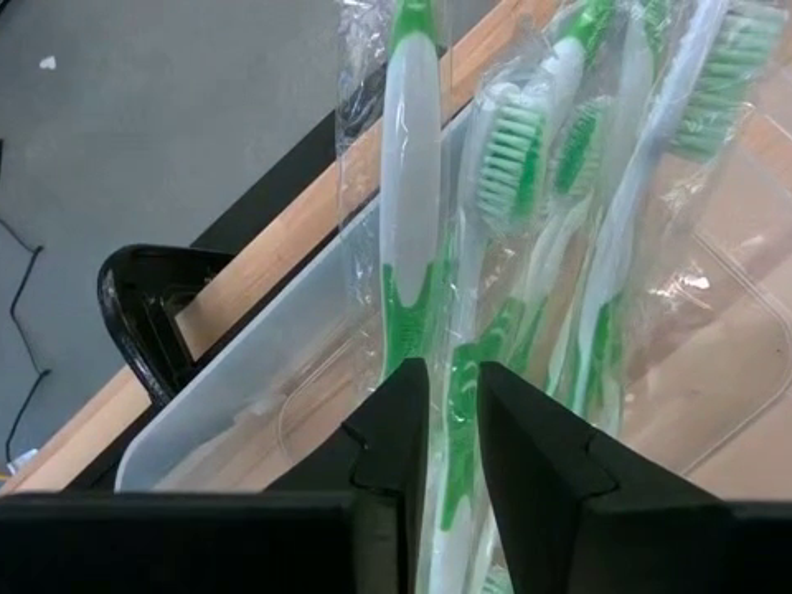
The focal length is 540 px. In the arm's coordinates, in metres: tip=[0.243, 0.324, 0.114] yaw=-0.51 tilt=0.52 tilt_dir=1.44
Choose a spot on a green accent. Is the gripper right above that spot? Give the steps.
Green accent: pixel (410, 319)
Where the gripper would land: (468, 389)
Gap right in the image ≈ -0.013 m
Gap up in the image ≈ 0.018 m
Image right, in the arm's axes = (cos(yaw), sin(yaw)) = (cos(-0.51), sin(-0.51)) = (0.873, -0.488)
Image up, in the arm's axes = (-sin(yaw), cos(yaw)) = (0.488, 0.873)
Move = gap right · image right + gap up · image up = -0.013 · (0.873, -0.488) + 0.018 · (0.488, 0.873) = (-0.003, 0.022) m
Goal = tip + move = (0.243, 0.324) + (-0.003, 0.022) = (0.240, 0.346) m
Distance to move = √((-0.003)² + 0.022²) = 0.022 m
Lined up (within 0.02 m)? 0.022 ≥ 0.02, so no
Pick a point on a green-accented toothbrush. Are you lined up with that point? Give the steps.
Green-accented toothbrush: pixel (410, 188)
Where the gripper would land: (468, 389)
Gap right in the image ≈ -0.009 m
Gap up in the image ≈ 0.045 m
Image right, in the arm's axes = (cos(yaw), sin(yaw)) = (cos(-0.51), sin(-0.51)) = (0.873, -0.488)
Image up, in the arm's axes = (-sin(yaw), cos(yaw)) = (0.488, 0.873)
Move = gap right · image right + gap up · image up = -0.009 · (0.873, -0.488) + 0.045 · (0.488, 0.873) = (0.014, 0.044) m
Goal = tip + move = (0.243, 0.324) + (0.014, 0.044) = (0.257, 0.368) m
Distance to move = √(0.014² + 0.044²) = 0.046 m
Lined up (within 0.02 m)? 0.046 ≥ 0.02, so no
